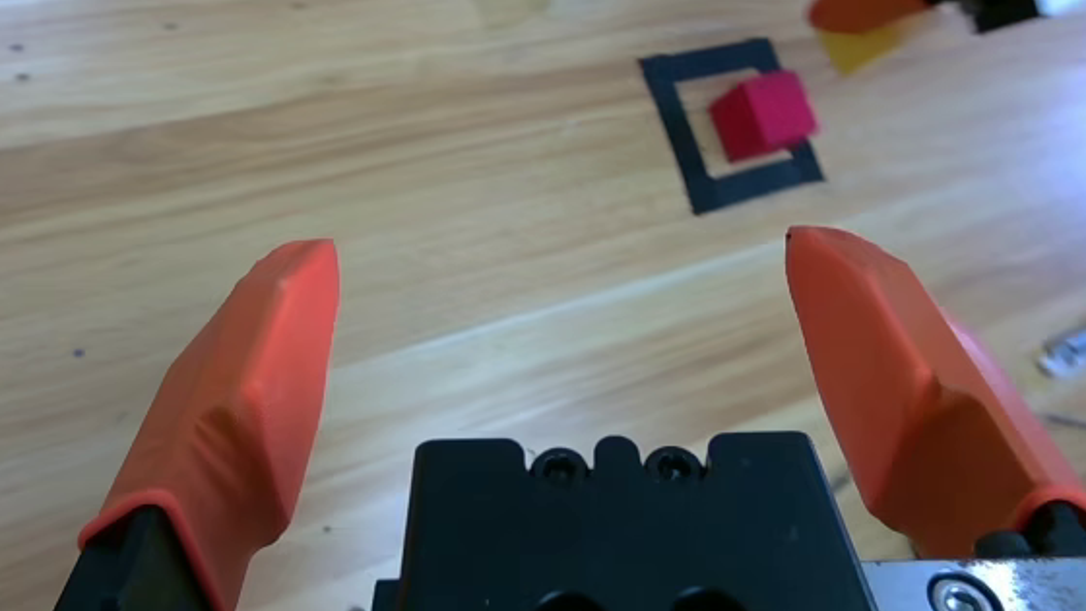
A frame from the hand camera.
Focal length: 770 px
Q: Placing a thin print of this photo face down on a lightbox and looking down through the paper, which side would the small matte red cube at [763, 117] appear on: right or left?
A: Left
Q: If a hook dragged the small matte red cube at [763, 117] horizontally until it reached the nearer side edge of the picture, would it move left or right?
A: Right
